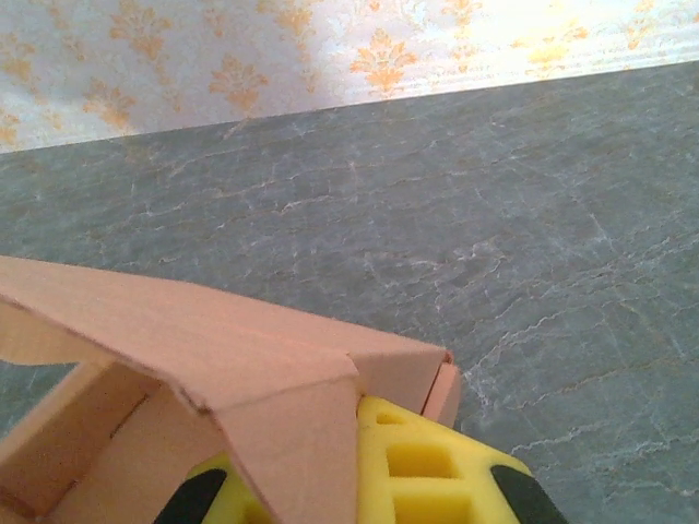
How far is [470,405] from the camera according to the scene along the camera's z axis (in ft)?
0.622

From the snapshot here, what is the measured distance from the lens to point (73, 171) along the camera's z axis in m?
0.422

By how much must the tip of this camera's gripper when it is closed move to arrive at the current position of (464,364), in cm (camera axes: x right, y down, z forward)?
(5.3, 1.5, 11.0)

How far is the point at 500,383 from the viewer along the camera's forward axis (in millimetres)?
194

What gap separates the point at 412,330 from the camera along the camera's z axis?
223 mm

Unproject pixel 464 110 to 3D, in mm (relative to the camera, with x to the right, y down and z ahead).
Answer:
(97, -130, 374)

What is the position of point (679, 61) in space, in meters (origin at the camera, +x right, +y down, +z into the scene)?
(0.285, -0.172, 0.370)

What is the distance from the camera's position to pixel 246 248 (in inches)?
11.50

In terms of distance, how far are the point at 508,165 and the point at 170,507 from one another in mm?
303

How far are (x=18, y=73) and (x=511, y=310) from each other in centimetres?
50.8

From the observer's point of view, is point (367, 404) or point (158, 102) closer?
point (367, 404)

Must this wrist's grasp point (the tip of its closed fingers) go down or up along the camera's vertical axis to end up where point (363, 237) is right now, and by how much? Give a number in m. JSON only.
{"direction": "up", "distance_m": 0.049}

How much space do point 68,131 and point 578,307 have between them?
52.1 cm

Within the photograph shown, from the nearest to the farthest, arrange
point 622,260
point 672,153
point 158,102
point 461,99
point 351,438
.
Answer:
point 351,438, point 622,260, point 672,153, point 461,99, point 158,102

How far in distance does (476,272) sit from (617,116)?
0.198m

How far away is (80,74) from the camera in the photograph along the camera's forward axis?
1.372 feet

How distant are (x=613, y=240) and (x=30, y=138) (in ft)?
1.884

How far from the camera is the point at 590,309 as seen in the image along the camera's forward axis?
21.3 cm

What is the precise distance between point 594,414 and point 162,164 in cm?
39.2

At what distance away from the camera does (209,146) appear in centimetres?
40.8

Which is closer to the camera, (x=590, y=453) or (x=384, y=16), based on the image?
(x=590, y=453)

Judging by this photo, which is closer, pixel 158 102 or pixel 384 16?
pixel 384 16

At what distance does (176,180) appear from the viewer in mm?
375

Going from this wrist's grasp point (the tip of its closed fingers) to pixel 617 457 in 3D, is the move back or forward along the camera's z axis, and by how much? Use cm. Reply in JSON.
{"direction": "forward", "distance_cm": 7.1}

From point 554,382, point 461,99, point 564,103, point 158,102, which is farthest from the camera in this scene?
point 158,102

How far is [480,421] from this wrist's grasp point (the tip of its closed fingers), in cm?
11.1

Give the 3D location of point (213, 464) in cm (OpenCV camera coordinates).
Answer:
(-2.2, 3.2, 6.6)
